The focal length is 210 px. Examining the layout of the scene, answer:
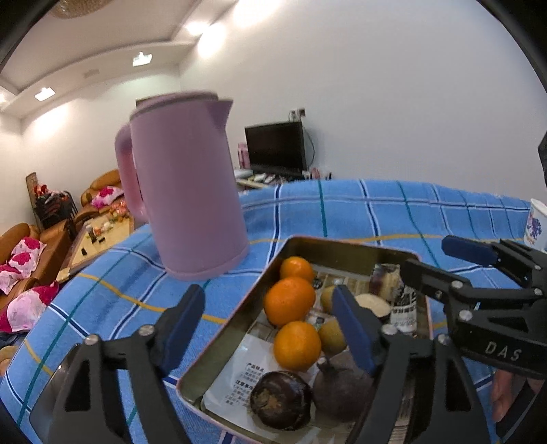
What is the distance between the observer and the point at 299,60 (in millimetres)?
1321

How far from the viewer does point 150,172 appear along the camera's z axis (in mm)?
200

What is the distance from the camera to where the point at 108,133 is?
2.683m

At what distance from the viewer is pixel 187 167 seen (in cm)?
20.4

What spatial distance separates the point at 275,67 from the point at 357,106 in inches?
37.31

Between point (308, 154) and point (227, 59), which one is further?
point (227, 59)

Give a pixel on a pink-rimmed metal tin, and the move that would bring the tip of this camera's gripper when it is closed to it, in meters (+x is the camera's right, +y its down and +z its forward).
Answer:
(191, 376), offset (-0.050, 0.059, -0.024)

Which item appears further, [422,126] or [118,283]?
[422,126]

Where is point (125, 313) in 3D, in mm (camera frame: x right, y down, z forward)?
(-172, 96, 195)

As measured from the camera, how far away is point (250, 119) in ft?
6.955

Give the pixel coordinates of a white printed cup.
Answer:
(536,223)

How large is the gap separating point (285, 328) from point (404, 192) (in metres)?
0.325

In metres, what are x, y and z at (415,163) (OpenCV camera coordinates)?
(0.959, -0.455, 1.053)

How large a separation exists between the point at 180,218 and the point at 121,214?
1869 millimetres

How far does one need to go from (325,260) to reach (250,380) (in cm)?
15.3

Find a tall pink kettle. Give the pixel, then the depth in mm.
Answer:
(186, 191), 214 mm

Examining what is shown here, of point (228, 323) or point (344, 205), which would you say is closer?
point (228, 323)

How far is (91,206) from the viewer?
7.499ft

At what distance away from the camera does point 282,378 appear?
0.356 ft

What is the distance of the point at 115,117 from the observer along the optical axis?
265.9cm
